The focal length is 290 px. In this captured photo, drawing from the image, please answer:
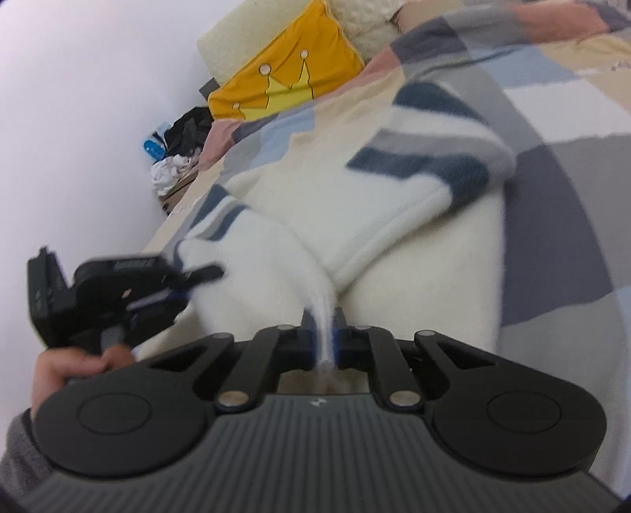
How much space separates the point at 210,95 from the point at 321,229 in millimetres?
1098

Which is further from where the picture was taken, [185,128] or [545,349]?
[185,128]

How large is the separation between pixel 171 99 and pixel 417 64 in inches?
54.37

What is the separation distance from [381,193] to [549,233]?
13.7 cm

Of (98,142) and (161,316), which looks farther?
(98,142)

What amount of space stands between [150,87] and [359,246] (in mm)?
1714

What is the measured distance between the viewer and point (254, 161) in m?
0.696

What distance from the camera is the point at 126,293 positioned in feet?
0.657

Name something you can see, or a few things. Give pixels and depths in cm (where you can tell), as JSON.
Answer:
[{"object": "white fleece garment", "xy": [394, 253], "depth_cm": 18.8}, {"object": "patchwork bedspread", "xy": [572, 166]}]

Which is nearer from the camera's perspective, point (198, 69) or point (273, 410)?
point (273, 410)

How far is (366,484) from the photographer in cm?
3.4

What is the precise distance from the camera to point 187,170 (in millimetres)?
1200

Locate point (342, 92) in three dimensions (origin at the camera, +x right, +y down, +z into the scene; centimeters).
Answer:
(5.4, -38.8, 68.0)

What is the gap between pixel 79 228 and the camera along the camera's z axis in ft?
3.119

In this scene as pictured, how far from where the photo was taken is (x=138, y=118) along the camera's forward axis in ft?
4.002

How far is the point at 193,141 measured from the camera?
3.904 ft

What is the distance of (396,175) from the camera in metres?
0.231

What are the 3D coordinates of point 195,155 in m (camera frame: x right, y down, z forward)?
(-0.570, -0.401, 1.206)
